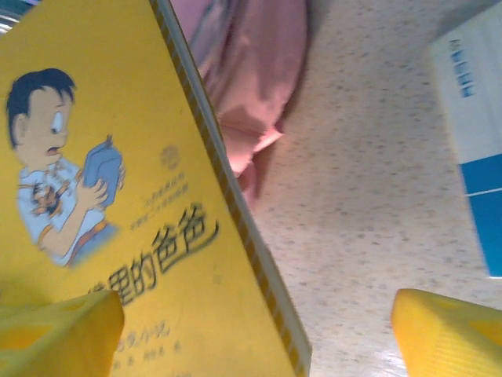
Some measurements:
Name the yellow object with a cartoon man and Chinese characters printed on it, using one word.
Book

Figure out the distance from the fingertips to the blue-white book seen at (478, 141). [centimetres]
Something like 15.0 cm.

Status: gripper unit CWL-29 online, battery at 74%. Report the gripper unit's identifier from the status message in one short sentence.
The gripper unit's identifier is CWL-29.

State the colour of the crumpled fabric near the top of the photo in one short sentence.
The fabric is pink.

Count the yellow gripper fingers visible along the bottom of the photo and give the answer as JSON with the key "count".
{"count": 2}

